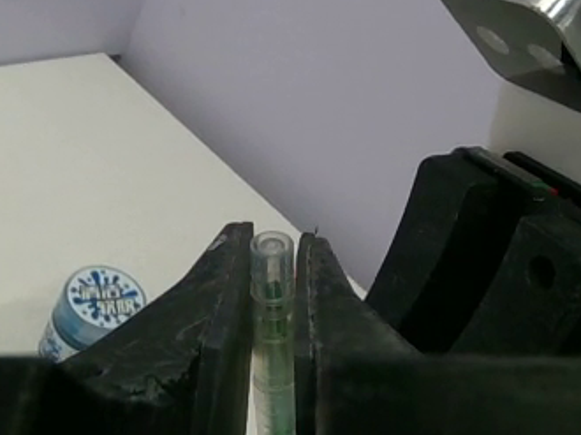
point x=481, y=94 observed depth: 0.708 metres.
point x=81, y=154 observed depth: 0.721 metres.
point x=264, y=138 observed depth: 0.869 metres.
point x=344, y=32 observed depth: 0.770 metres.
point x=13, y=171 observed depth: 0.656 metres.
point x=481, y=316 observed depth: 0.155 metres.
